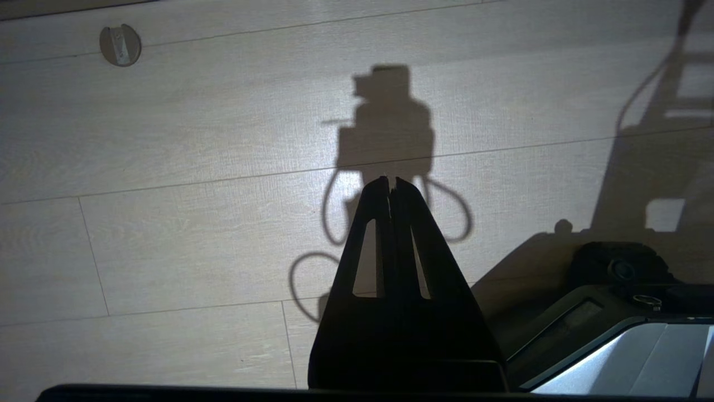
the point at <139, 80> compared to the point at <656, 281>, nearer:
point at <656, 281>
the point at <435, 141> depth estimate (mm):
518
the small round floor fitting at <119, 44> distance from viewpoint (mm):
503
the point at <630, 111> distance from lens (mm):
504
